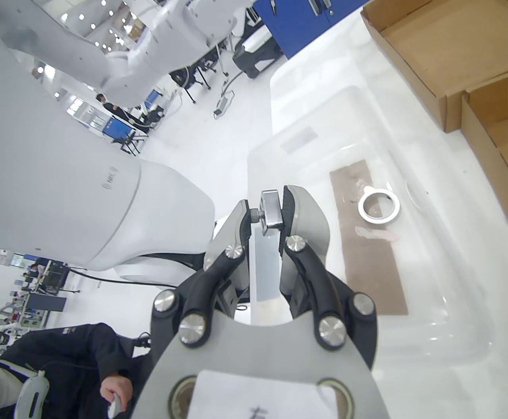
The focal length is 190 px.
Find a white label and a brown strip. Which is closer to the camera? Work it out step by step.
White label: pixel (221, 396), depth ≈ 4.3 cm
Brown strip: pixel (371, 268), depth ≈ 23.9 cm
Compare the depths: 4.3 < 23.9
Answer: white label
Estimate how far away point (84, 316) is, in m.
2.56
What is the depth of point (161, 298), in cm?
7.0
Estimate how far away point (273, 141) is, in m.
0.32
